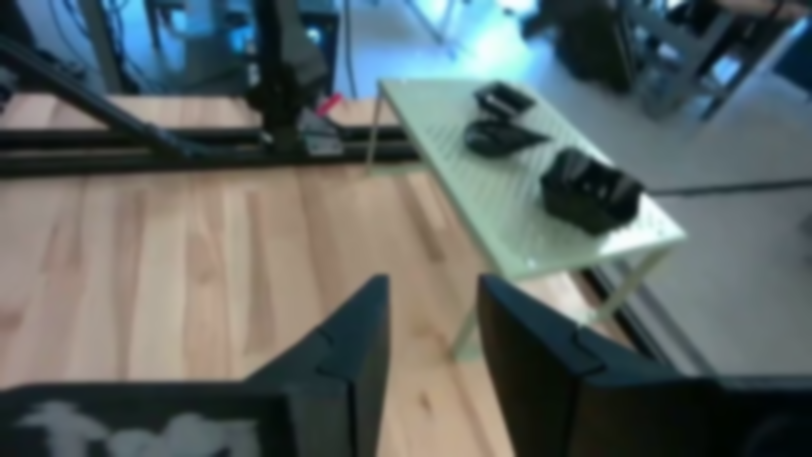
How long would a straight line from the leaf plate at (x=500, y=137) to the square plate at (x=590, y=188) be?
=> 10.8cm
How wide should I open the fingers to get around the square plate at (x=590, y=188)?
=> 8.6cm
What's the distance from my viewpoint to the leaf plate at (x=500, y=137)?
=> 44.5cm
